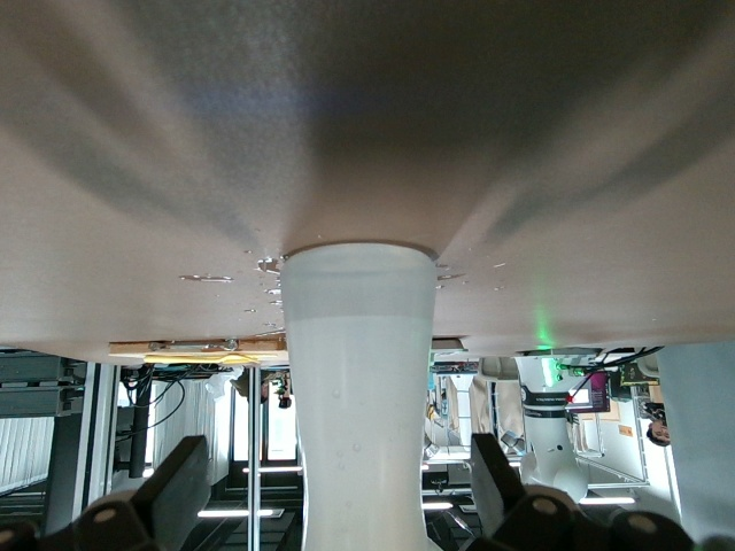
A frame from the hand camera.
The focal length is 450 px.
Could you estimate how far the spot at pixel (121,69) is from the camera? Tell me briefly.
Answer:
It's about 2.9 inches away.
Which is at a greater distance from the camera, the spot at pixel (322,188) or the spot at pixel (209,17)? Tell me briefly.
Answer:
Farther: the spot at pixel (322,188)
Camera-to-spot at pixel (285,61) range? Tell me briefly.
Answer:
Roughly 2.9 inches.
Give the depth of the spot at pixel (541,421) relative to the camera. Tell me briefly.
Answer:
Its depth is about 48.6 inches.
